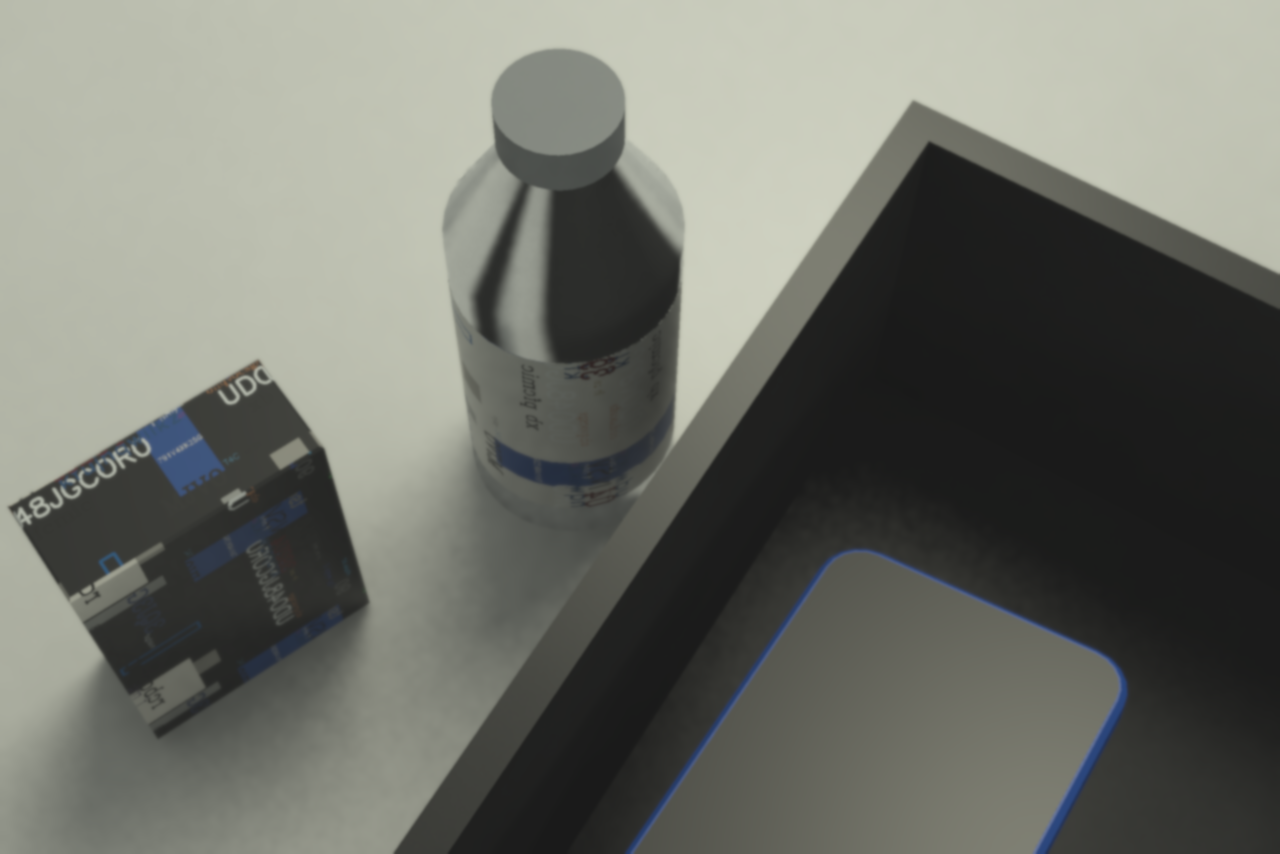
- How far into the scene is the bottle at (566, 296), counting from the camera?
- 438 millimetres
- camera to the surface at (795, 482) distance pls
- 530 millimetres
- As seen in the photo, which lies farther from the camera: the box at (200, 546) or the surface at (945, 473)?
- the surface at (945, 473)
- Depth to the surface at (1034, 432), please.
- 536 millimetres
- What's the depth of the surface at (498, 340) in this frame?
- 456 millimetres
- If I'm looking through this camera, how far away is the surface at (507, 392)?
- 477 millimetres
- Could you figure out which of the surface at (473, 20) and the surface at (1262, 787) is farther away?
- the surface at (473, 20)
